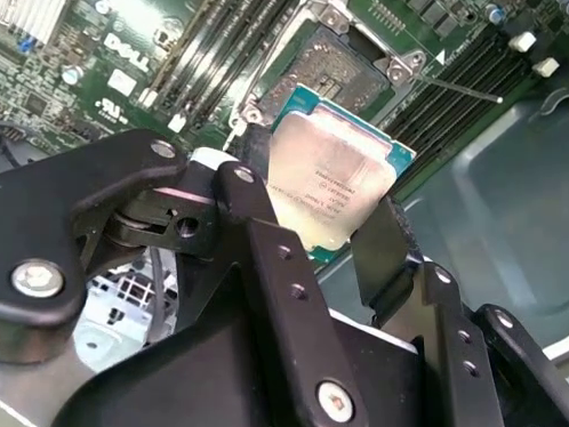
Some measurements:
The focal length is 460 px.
### Tell me the distance between the camera and point (338, 371). [mm]
About 66 millimeters from the camera.

### please estimate depth for point (520, 113)
[mm]
259 millimeters.

### Find which of point (550, 81) and point (281, 407) lies farther from the camera.
The more distant is point (550, 81).

### Which is the closer of the two, point (15, 2) or point (361, 263)?
Point (361, 263) is in front.

### Distance of point (227, 18) from the lens, in mm?
Maybe 236 millimeters.

### how far between point (227, 18) and point (361, 263)
[mm]
157 millimeters

### Measure point (15, 2) to point (338, 371), straight line. [mm]
Around 258 millimeters.

